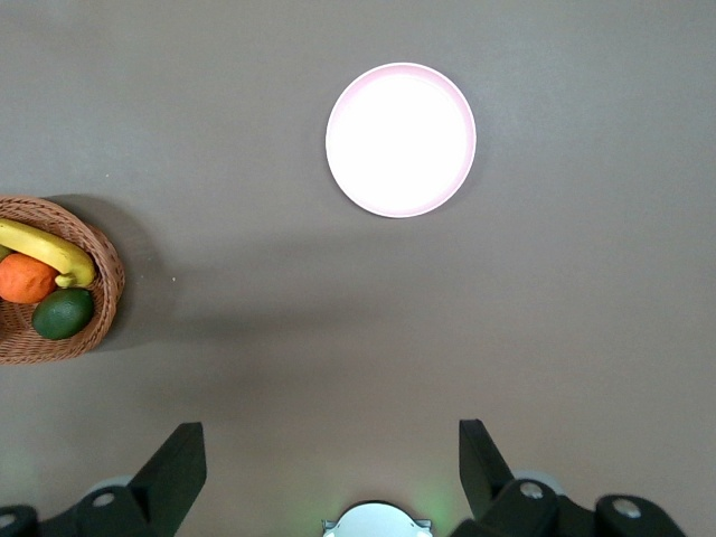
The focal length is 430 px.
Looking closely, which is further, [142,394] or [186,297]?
[142,394]

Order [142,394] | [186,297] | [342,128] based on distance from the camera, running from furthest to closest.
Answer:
[142,394], [186,297], [342,128]

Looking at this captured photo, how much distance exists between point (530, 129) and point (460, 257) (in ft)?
0.636

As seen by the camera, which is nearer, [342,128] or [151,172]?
[342,128]

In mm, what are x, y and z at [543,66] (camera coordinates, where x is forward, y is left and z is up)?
(549, -233, 261)

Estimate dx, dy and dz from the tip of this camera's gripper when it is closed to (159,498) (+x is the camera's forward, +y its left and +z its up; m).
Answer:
(-0.047, 0.044, -0.002)

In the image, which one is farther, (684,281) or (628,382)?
(628,382)

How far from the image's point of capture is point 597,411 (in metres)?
0.655

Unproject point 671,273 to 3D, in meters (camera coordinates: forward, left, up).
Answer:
(0.597, -0.433, -0.005)

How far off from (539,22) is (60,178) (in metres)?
0.700

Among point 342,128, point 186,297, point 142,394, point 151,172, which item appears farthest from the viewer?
point 142,394

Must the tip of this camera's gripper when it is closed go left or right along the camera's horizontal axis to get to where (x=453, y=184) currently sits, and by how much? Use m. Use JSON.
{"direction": "right", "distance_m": 0.135}

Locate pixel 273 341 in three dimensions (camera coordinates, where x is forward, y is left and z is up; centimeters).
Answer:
(67.4, 13.6, -11.1)

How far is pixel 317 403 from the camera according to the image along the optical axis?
69.3 cm

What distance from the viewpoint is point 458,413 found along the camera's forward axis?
676 millimetres

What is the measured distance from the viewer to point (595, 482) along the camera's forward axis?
0.685 meters

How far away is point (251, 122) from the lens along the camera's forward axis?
59.7 cm

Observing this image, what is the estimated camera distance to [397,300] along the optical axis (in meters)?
0.641

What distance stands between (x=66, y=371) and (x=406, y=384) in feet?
1.858

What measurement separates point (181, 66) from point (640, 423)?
0.848 m

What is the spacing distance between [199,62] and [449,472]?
2.371 ft

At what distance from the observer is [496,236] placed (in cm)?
60.6

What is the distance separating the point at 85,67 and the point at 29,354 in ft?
1.408

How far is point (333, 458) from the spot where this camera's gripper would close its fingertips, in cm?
60.7

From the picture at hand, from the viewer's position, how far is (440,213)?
60.5 centimetres

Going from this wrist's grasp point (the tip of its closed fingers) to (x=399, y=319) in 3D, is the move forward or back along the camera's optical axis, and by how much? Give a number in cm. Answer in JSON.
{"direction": "forward", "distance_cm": 48.3}

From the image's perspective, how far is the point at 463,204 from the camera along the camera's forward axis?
0.599 metres
